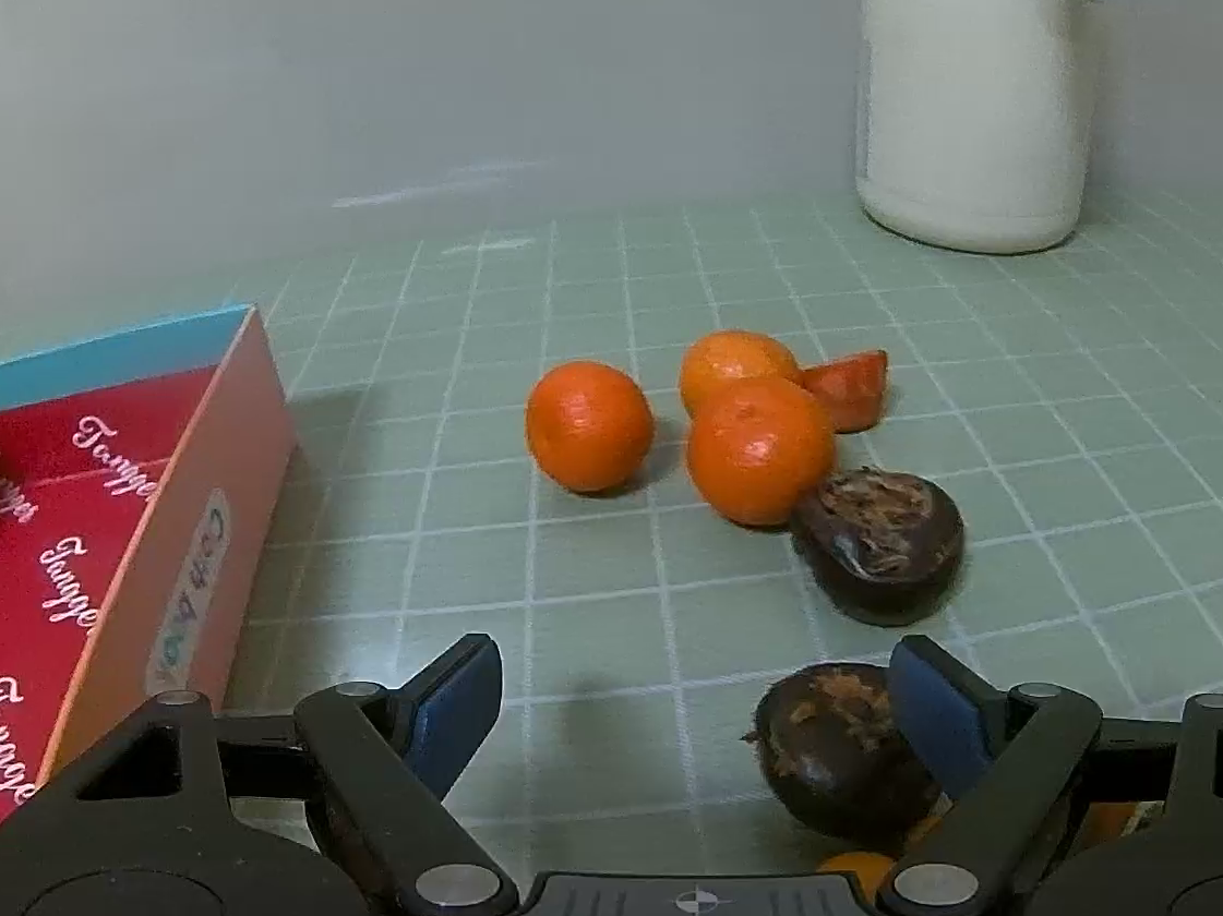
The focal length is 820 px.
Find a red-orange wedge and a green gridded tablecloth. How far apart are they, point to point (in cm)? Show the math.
Red-orange wedge: at (852, 388), depth ≈ 26.4 cm
Green gridded tablecloth: at (1136, 465), depth ≈ 25.1 cm
Offset across the image ≈ 10.2 cm
Depth offset = 26.4 - 25.1 = 1.3 cm
Straight-line distance = sqrt(offset across the image^2 + depth offset^2) = sqrt(10.2^2 + 1.3^2) = 10.3 cm
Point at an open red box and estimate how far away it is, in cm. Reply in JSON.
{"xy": [187, 465], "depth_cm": 18.3}
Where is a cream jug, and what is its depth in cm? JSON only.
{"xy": [972, 28], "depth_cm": 32.6}
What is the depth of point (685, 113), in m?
0.466
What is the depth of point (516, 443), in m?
0.278
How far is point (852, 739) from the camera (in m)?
0.146
